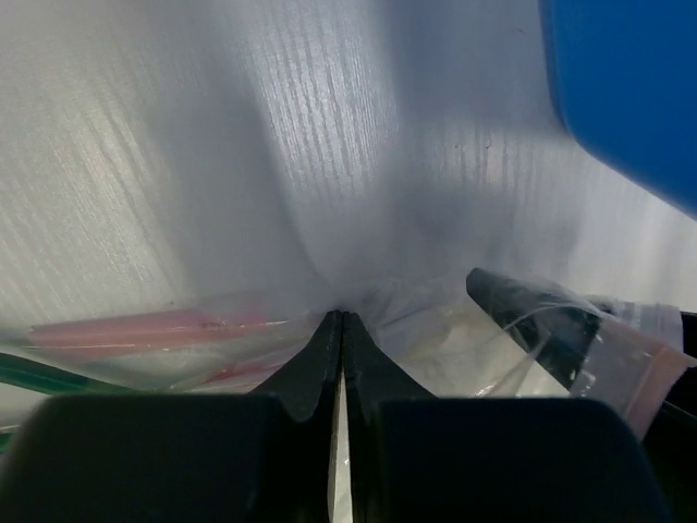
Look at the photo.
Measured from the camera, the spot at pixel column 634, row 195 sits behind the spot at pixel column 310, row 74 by 0.055 meters.
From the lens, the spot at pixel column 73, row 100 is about 0.099 meters away.
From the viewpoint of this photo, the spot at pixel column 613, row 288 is 0.191 meters away.
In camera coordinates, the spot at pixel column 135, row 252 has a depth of 0.121 meters.
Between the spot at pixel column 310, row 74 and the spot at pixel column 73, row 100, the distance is 0.058 meters.
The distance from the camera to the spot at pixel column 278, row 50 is 0.107 meters.
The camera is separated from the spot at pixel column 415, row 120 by 0.126 meters.
